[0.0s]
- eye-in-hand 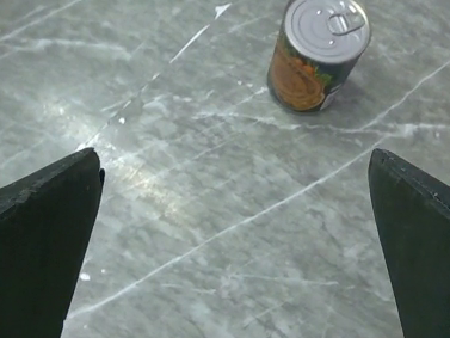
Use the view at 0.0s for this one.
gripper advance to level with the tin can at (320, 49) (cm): 19.4
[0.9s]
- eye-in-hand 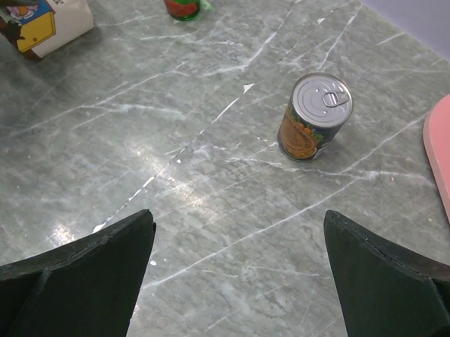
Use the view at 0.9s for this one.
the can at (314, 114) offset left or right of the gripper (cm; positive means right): 8.0
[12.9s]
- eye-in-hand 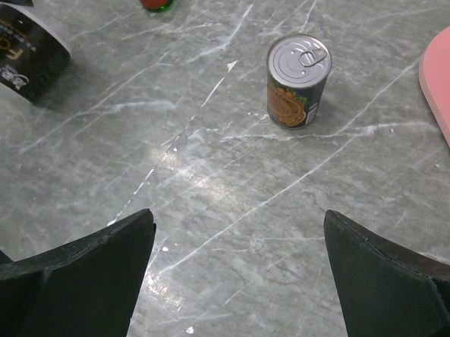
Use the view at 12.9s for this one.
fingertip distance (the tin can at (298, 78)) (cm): 23.7
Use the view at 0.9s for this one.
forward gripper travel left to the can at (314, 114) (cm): 19.7
